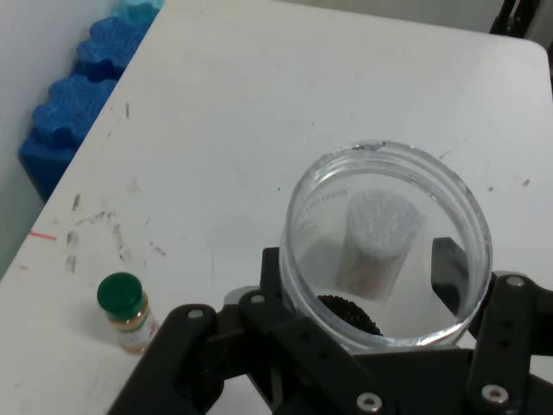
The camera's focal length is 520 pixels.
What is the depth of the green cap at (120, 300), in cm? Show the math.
Physical size ≈ 4.0 cm
Endpoints: (115, 273), (124, 320)
Size in pixels = √((124 − 115)² + (320 − 273)²) = 48 px
Depth = focal length × physical size / size in pixels = 520 × 4.0 / 48 = 43.3 cm
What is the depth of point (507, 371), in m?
0.10
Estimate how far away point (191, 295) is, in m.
0.55
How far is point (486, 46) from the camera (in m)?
0.79
